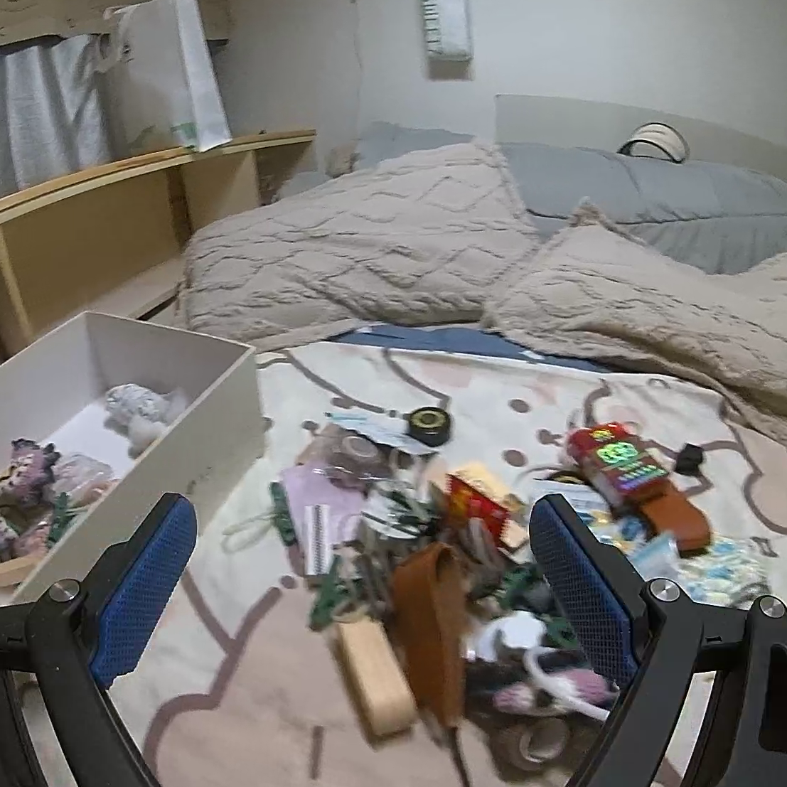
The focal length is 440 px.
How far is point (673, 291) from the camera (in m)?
0.517
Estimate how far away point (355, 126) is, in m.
1.182
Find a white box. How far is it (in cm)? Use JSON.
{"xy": [47, 393], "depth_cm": 41.9}
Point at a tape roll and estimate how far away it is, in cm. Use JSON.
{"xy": [430, 426], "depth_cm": 44.1}
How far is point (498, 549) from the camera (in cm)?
27.9
